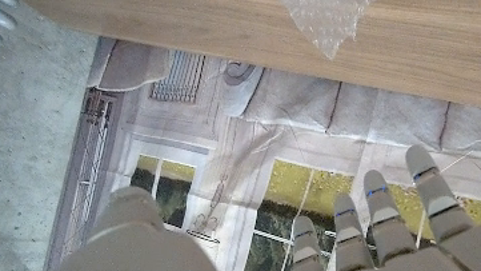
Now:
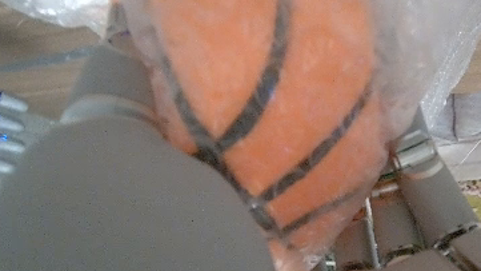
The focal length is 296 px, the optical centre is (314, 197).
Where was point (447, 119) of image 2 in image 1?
[436, 126]
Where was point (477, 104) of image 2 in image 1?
[471, 120]
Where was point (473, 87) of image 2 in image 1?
[471, 99]
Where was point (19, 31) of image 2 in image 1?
out of view
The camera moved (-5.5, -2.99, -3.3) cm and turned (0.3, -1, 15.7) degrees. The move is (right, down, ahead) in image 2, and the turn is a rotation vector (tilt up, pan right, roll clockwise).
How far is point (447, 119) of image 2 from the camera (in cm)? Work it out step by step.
In image 1: (436, 126)
Lens distortion: small, but non-square pixels can throw off triangulation
Depth: about 48.2 cm
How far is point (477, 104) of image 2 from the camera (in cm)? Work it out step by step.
In image 1: (471, 120)
Lens distortion: small, but non-square pixels can throw off triangulation
Depth: about 47.0 cm
